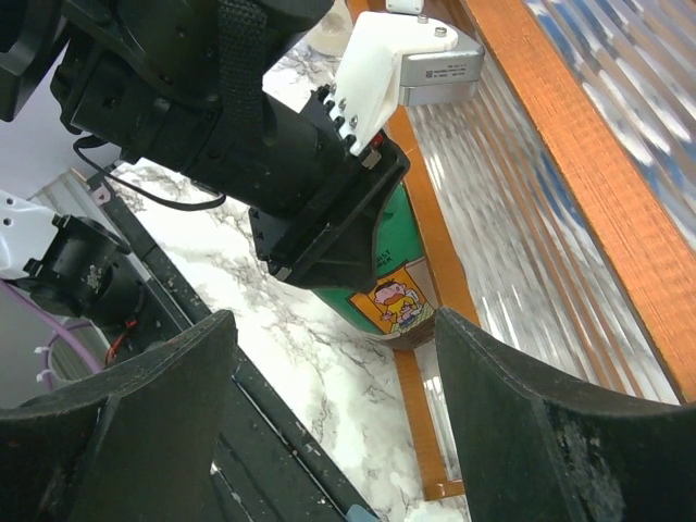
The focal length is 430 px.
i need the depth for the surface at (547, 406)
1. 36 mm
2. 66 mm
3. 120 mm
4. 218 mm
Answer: 2. 66 mm
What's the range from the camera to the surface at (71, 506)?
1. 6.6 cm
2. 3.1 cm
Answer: 1. 6.6 cm
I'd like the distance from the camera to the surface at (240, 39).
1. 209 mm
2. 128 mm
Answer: 2. 128 mm
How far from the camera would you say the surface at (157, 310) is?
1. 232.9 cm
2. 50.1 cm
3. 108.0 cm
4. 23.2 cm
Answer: 2. 50.1 cm
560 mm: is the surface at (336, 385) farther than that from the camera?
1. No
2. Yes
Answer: 1. No
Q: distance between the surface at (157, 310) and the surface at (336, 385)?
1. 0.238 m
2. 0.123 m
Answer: 1. 0.238 m
